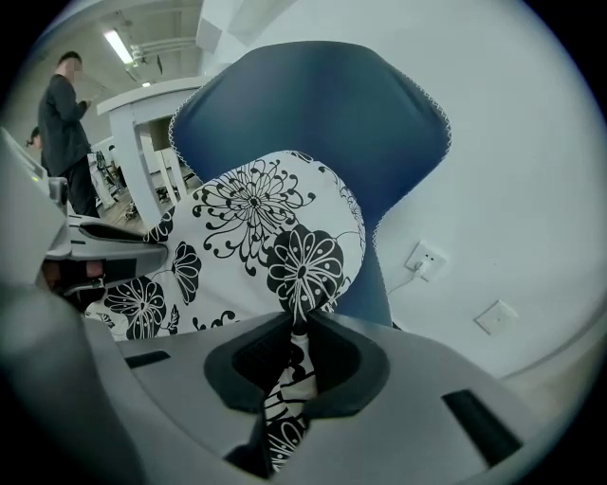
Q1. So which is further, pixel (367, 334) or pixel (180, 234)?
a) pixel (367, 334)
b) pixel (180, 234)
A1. b)

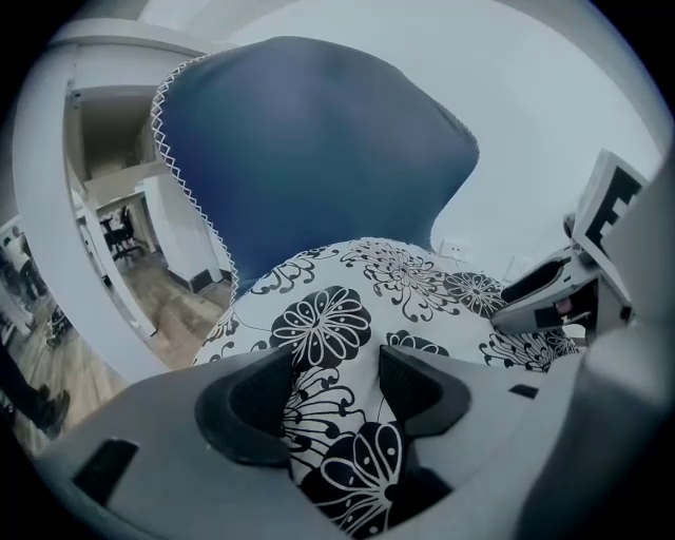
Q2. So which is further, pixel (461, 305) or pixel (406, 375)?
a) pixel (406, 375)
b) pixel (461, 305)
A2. b)

